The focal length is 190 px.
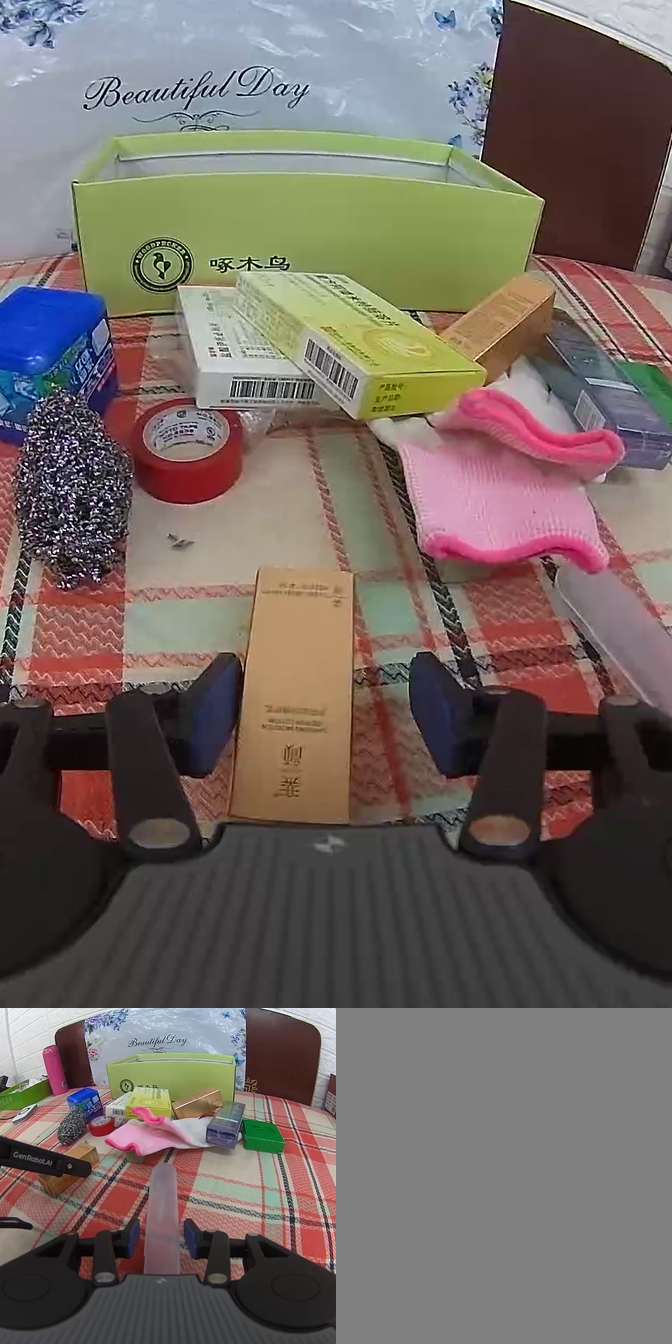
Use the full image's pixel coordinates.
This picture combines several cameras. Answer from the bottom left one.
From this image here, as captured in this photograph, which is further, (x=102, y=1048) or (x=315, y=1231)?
(x=102, y=1048)

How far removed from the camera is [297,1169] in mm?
220

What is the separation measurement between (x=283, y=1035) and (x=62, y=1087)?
71.9cm

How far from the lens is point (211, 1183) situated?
21.2 cm

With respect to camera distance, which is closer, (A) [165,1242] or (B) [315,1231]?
(A) [165,1242]

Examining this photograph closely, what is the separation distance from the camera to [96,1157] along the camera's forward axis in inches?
9.32

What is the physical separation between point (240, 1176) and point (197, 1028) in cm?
41.5

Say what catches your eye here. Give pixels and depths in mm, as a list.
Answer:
- frosted tube [162, 1214]: 143 mm

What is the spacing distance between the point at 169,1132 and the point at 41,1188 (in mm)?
181

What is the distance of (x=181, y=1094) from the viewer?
1.210ft

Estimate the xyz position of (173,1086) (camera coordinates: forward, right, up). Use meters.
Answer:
(0.363, 0.011, 0.182)

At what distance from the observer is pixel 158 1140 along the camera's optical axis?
0.708 feet

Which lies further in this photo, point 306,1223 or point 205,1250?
point 306,1223

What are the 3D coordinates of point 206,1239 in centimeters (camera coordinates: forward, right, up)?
(9.6, 2.0, -3.4)

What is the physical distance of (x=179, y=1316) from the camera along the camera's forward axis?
0.133 feet

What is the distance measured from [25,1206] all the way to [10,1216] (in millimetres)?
26

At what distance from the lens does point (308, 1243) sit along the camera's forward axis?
14.3 cm

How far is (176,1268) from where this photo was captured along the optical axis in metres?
0.111
